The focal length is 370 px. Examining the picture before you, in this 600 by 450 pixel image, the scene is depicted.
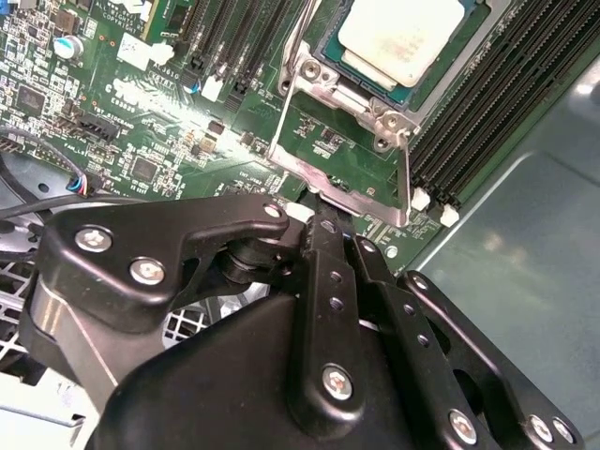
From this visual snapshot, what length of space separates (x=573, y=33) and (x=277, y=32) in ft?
0.44

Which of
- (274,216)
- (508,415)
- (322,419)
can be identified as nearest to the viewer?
(322,419)

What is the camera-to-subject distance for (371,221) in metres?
0.21

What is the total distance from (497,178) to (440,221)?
3.8 centimetres

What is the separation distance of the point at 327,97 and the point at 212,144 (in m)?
0.06

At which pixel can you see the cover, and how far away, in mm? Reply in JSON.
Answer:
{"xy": [403, 179], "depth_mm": 188}

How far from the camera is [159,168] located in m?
0.19

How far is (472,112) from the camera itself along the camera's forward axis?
7.16 inches

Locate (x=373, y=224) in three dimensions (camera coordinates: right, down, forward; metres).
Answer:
(0.044, 0.001, 0.216)

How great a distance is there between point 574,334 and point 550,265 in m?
0.03

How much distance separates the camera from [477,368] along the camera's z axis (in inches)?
3.78

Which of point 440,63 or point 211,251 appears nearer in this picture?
point 211,251

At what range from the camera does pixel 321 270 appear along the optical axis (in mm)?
92

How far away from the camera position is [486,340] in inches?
4.07

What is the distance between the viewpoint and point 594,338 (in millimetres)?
127

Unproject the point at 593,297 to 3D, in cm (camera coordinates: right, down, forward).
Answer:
(10.6, 2.7, 13.2)

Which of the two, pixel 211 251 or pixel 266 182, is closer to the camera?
pixel 211 251

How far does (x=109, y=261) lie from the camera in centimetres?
6.7
